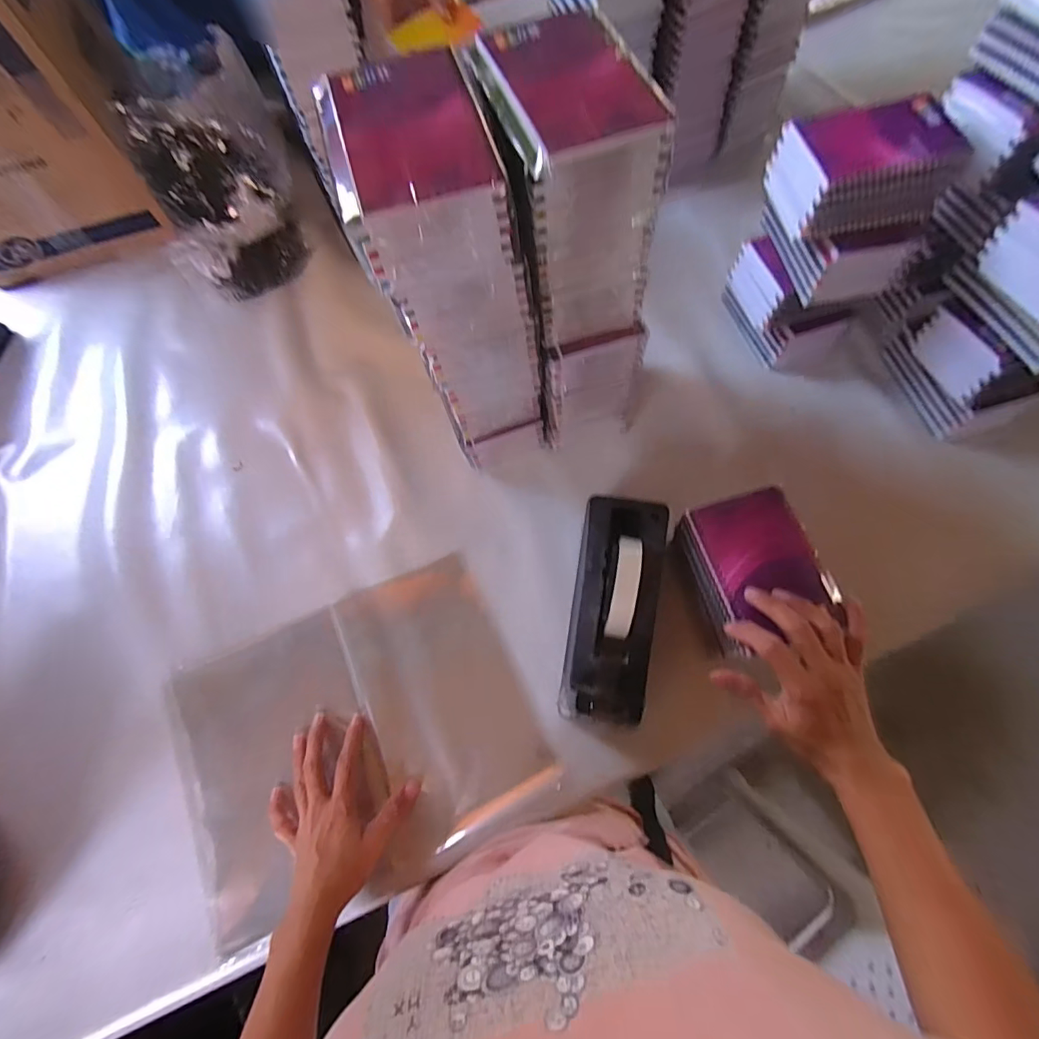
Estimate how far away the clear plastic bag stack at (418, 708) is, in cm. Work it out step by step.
Edge pixels: (194, 831), (523, 683)
True span ≈ 35.8 cm
Span in pixels = √((523 - 194)² + (831 - 683)²) = 361 px
Focal length ≈ 490 px
Depth = focal length × true span / span in pixels = 490 × 35.8 / 361 = 48.6 cm
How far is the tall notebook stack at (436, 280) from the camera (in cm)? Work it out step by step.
Edge pixels: (373, 64), (510, 452)
True span ≈ 36.8 cm
Span in pixels = √((510 - 373)² + (452 - 64)²) = 411 px
Depth = focal length × true span / span in pixels = 490 × 36.8 / 411 = 43.9 cm
